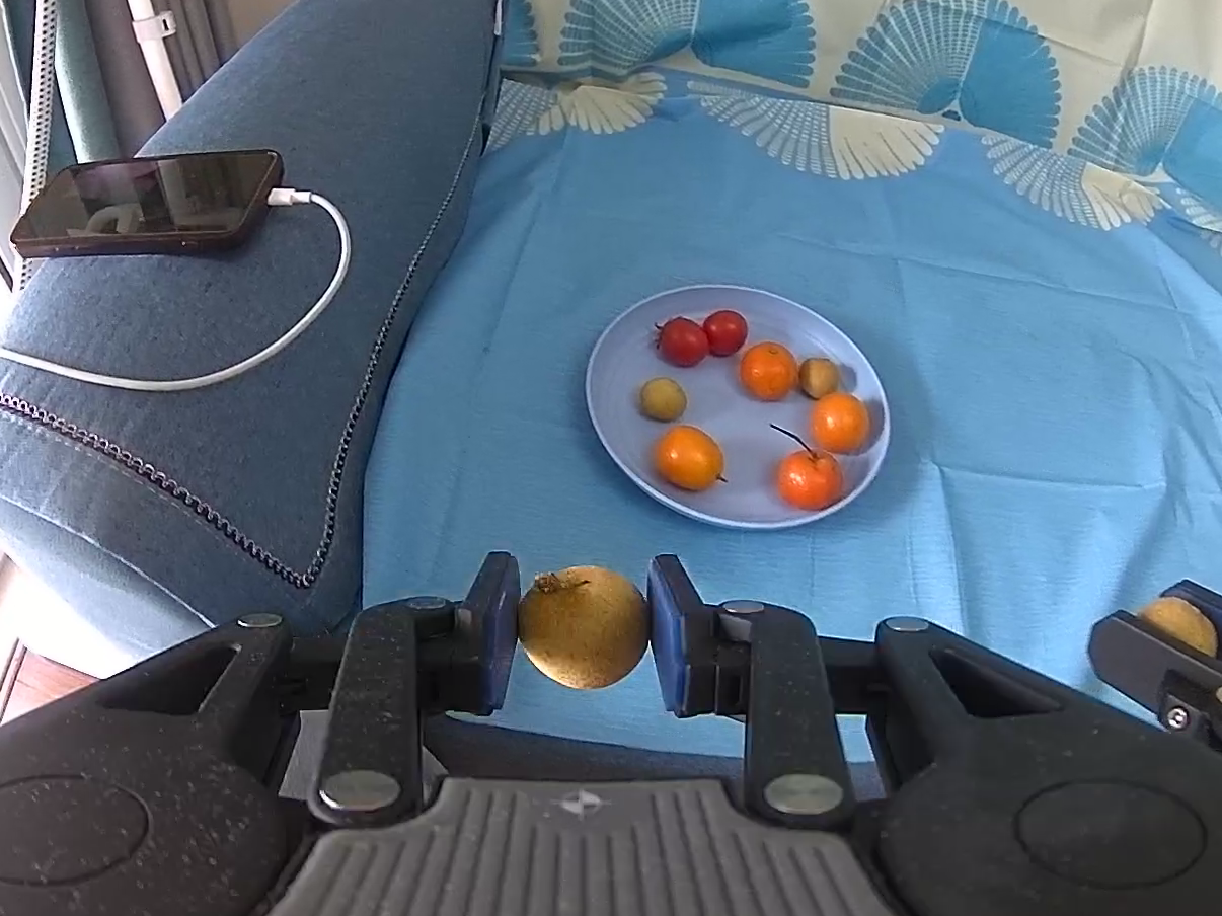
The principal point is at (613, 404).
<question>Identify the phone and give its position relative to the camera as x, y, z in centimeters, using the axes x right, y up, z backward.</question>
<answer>(-20.3, 10.0, -34.9)</answer>
